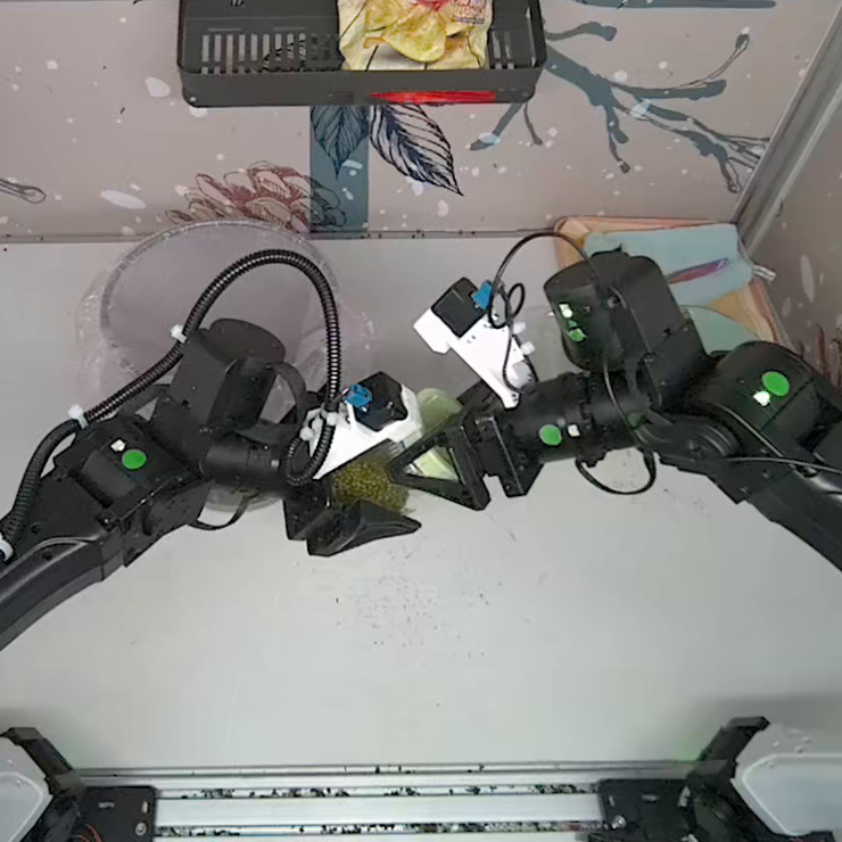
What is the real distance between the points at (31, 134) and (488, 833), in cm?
98.6
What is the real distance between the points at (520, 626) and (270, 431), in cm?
43.6
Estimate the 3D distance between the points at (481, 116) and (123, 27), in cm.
49.3
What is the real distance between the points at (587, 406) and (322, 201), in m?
0.751
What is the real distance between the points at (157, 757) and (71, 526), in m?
0.424
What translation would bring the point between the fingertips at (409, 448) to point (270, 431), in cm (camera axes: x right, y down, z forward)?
-10.8, -1.9, -3.6
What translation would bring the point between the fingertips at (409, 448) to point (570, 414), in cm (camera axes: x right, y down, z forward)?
9.5, -4.0, -10.2
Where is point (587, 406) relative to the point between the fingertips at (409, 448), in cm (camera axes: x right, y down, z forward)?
10.8, -4.5, -9.9
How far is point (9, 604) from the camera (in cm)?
46.1
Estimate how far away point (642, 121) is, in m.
1.151
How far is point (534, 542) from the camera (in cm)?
93.1
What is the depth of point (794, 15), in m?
1.017
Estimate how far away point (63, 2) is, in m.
1.022
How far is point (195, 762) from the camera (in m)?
0.795
